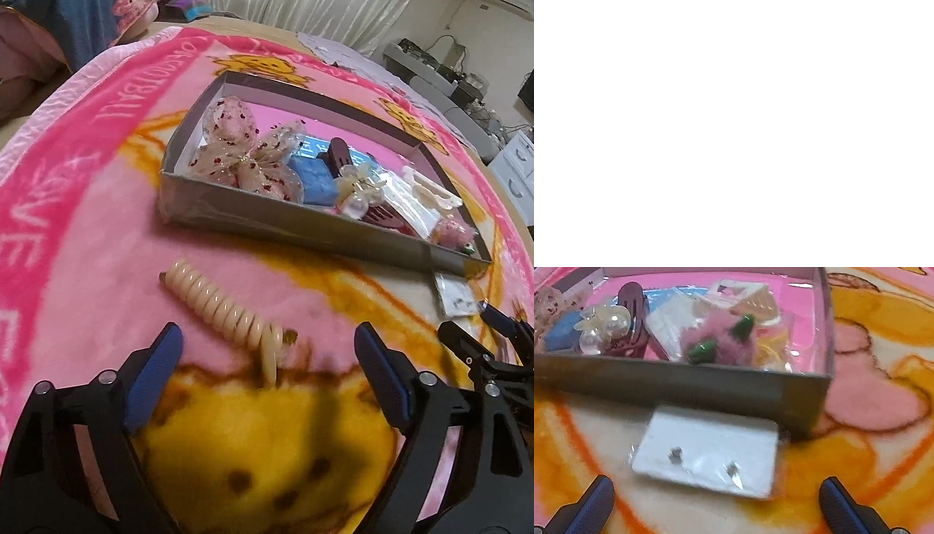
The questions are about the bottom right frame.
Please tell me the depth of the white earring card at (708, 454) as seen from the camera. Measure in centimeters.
I'd say 11.6 cm.

